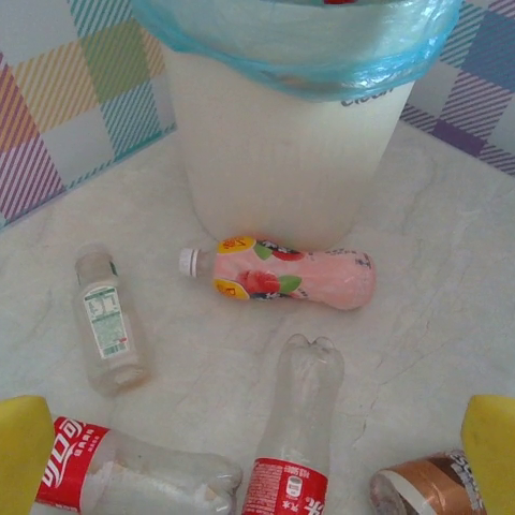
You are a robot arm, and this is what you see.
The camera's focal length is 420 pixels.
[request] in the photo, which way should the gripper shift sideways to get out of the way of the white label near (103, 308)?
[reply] Right
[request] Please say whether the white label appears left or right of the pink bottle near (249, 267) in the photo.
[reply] Left
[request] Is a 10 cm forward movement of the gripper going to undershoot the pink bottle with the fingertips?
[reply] Yes
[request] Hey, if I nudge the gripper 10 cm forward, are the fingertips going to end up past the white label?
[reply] No
